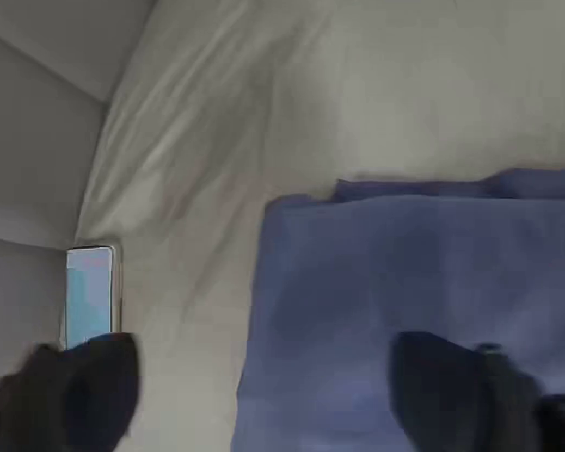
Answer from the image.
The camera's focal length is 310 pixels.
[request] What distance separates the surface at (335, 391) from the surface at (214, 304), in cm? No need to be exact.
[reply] About 9 cm
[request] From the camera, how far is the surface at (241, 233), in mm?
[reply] About 194 mm
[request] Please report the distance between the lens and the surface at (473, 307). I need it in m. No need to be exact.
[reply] About 0.13 m
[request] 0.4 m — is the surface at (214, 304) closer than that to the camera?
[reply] Yes
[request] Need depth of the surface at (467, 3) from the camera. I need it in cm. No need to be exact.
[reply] About 16 cm
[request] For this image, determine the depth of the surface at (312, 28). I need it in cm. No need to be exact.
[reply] About 20 cm
